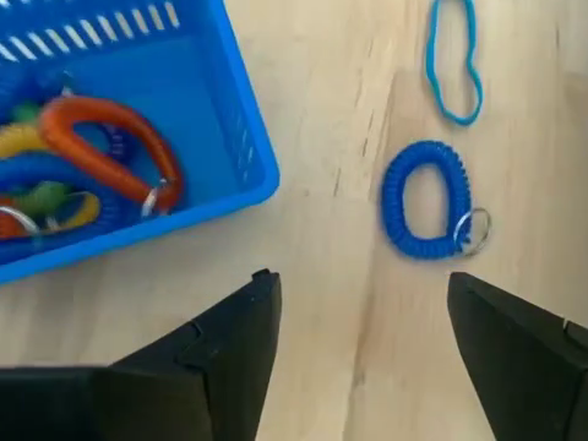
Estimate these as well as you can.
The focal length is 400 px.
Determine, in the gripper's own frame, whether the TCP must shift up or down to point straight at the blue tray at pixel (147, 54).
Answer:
In the gripper frame, the vertical direction toward the blue tray at pixel (147, 54) is up.
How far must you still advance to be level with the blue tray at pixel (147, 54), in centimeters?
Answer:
Approx. 10.4cm.
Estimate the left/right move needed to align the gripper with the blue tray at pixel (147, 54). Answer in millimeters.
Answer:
For the blue tray at pixel (147, 54): 97mm to the left.
